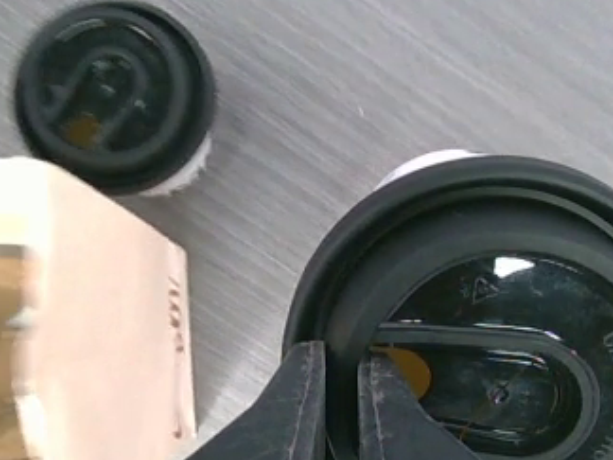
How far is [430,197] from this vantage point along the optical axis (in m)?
0.141

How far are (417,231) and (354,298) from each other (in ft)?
0.056

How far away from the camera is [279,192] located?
1.483 feet

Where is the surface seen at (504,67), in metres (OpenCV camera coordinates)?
(0.124, -0.101, 0.461)

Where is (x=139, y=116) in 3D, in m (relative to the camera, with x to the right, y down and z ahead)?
(-0.072, -0.049, 0.331)

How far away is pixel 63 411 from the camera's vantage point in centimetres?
21.0

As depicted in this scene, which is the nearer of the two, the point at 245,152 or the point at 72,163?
the point at 72,163

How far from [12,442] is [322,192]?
220 millimetres

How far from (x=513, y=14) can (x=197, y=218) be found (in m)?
0.234

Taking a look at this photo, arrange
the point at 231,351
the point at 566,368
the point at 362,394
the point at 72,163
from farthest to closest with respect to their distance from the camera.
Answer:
1. the point at 231,351
2. the point at 72,163
3. the point at 566,368
4. the point at 362,394

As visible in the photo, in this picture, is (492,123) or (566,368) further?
(492,123)

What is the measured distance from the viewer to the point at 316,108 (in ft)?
1.499

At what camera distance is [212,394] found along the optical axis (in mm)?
440

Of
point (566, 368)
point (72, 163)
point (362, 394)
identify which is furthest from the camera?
point (72, 163)

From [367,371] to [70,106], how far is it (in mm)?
250

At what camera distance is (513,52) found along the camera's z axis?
46.2cm

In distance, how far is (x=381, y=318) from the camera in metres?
0.134

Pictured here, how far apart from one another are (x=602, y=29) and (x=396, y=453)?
17.52 inches

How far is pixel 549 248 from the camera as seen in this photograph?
133 mm

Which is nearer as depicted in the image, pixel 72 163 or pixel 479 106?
pixel 72 163

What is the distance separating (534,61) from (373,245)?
1.187 feet

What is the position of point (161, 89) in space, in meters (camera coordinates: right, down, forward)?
(-0.063, -0.061, 0.332)

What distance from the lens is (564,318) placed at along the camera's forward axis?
0.137 metres
